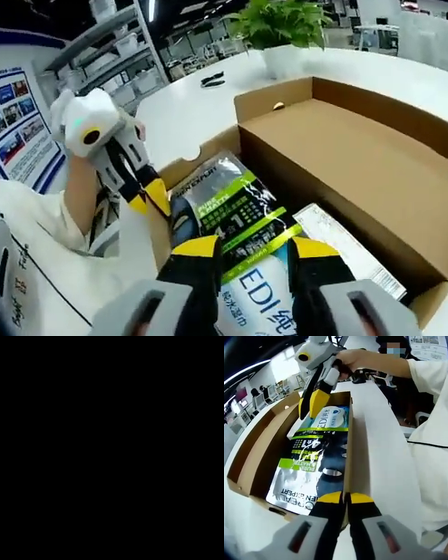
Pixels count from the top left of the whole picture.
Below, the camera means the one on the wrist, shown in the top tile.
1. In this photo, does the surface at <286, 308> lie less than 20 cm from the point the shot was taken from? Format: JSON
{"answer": true}
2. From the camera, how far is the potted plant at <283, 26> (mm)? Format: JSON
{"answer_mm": 455}
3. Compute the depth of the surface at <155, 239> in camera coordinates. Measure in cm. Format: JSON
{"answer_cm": 17.5}
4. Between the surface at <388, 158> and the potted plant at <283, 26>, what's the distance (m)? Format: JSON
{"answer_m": 0.541}
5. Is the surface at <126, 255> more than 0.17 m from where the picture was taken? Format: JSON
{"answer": true}
